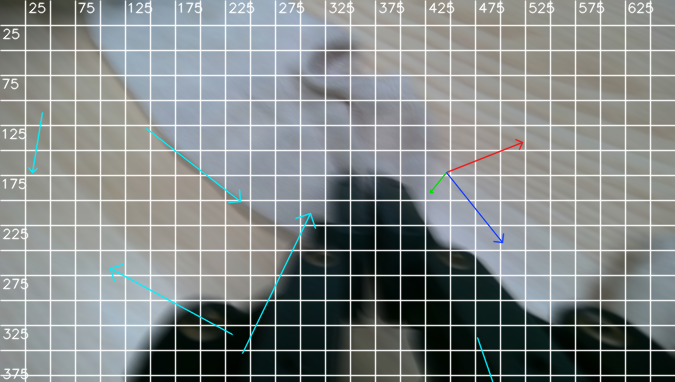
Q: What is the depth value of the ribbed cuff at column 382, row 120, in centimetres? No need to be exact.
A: 12 centimetres
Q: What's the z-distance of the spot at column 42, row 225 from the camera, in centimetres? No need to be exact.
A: 11 centimetres
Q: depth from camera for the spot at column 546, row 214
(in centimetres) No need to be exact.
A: 11 centimetres
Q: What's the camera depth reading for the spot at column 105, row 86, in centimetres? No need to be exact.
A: 14 centimetres
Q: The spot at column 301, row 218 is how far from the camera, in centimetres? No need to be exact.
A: 10 centimetres
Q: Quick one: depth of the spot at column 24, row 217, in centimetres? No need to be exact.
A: 12 centimetres
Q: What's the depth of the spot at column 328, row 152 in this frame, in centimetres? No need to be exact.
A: 11 centimetres
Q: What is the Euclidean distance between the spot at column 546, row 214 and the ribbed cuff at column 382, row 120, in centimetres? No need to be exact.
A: 6 centimetres
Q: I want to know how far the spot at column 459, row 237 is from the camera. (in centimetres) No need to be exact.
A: 11 centimetres
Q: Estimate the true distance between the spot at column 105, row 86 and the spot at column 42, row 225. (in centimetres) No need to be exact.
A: 6 centimetres
